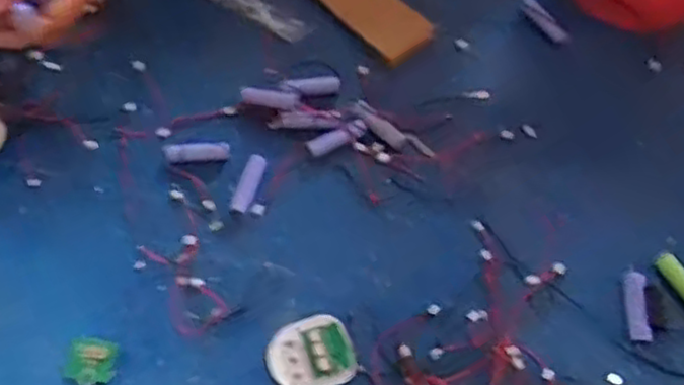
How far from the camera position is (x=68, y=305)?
21.64 inches

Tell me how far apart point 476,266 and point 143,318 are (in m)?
0.25

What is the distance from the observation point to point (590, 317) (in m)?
0.56

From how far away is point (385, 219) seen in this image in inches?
22.82

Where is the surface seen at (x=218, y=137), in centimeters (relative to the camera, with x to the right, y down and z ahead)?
(-10.2, -4.5, 59.7)

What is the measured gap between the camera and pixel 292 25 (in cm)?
64.7

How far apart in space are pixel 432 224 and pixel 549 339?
11.7 centimetres

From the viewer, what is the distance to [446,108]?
0.62 m

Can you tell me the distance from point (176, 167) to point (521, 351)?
29.5 cm

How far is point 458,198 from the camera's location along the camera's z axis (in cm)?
59.1

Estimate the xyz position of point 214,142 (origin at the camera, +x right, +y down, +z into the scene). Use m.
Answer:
(-0.104, -0.041, 0.591)

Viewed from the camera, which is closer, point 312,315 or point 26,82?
point 312,315

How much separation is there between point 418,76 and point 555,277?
196 mm

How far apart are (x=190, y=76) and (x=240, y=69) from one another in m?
0.04

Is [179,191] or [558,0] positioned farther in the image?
[558,0]

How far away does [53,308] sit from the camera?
548mm

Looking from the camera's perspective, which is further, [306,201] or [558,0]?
[558,0]

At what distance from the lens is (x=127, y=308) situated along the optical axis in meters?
0.55

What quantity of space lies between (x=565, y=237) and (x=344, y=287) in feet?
0.57

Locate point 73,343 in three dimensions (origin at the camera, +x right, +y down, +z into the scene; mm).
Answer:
(-201, 113, 538)

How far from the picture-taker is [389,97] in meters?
0.62
